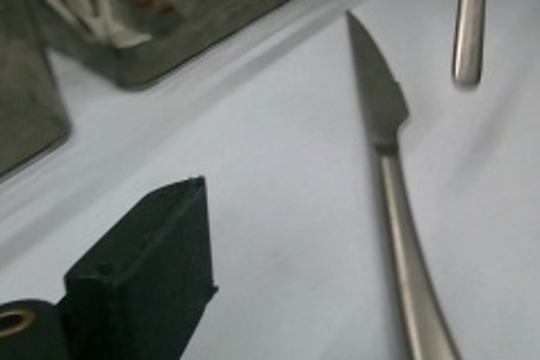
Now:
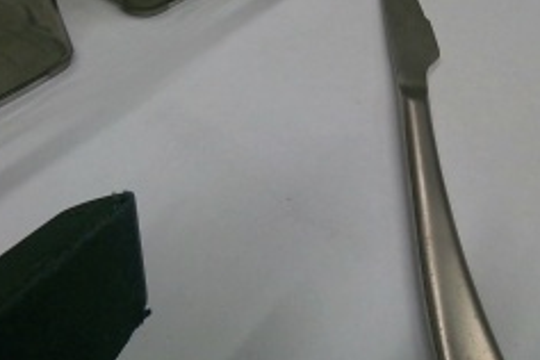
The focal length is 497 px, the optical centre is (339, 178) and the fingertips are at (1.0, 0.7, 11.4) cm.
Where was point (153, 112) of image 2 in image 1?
[147, 180]
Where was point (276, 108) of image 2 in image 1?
[261, 170]
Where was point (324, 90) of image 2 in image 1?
[304, 151]
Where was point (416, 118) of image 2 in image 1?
[390, 174]
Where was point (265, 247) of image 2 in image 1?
[254, 301]
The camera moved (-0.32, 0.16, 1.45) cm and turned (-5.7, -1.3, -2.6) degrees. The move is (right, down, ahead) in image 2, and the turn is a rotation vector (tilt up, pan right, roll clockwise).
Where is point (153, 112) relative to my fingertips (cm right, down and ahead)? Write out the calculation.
Same point in image 1: (147, 180)
Lens distortion: small
With the camera's turn undone = (147, 180) rotated by (5.7, 1.3, 2.6) degrees = (160, 122)
Disparity in y = 122 - 112 = 10 px
Pixels from centre = 122 - 178 = -56 px
Depth = (focal length * move down - pixels from centre * move ahead) / disparity = (497 * 0.16 - (-56) * 1.45) / 10 = (79.52 - (-81.2)) / 10 = 160.72 / 10 = 16.1 cm
Right of the camera = (x - centre x) * depth / focal length = (153 - 339) * 16.1 / 497 = -6.0 cm
Down from the camera = (y - centre y) * depth / focal length = (112 - 178) * 16.1 / 497 = -2.1 cm
From the fingertips = (right, down, depth) - fingertips = (-6.0, -2.1, 16.1) - (1.0, 0.7, 11.4) = (-7.0, -2.8, 4.7) cm
Would the fingertips close on that exact spot? no
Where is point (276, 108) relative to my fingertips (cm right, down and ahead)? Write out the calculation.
Same point in image 1: (261, 170)
Lens distortion: small
With the camera's turn undone = (261, 170) rotated by (5.7, 1.3, 2.6) degrees = (274, 117)
Disparity in y = 117 - 108 = 9 px, too small to triangulate
Depth by eye ≈ 18.0 cm
Right of the camera = (x - centre x) * depth / focal length = (276 - 339) * 18.0 / 497 = -2.3 cm
Down from the camera = (y - centre y) * depth / focal length = (108 - 178) * 18.0 / 497 = -2.5 cm
From the fingertips = (right, down, depth) - fingertips = (-2.3, -2.5, 18.0) - (1.0, 0.7, 11.4) = (-3.3, -3.2, 6.6) cm
Would the fingertips close on that exact spot? no
